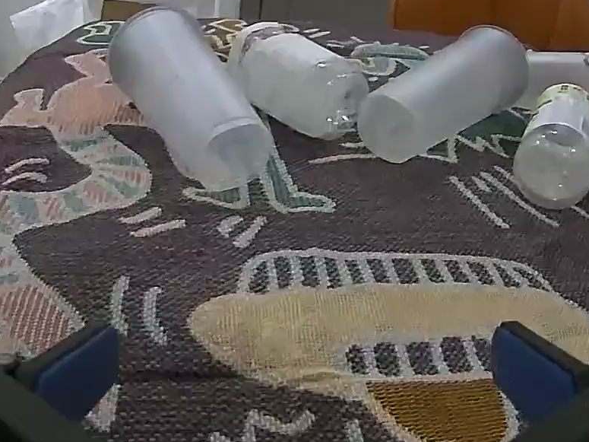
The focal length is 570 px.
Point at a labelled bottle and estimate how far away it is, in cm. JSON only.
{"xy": [315, 90], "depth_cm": 40.5}
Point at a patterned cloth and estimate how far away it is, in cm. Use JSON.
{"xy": [307, 320], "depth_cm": 26.8}
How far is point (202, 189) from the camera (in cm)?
35.4
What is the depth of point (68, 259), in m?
0.28
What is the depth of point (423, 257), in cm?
32.4
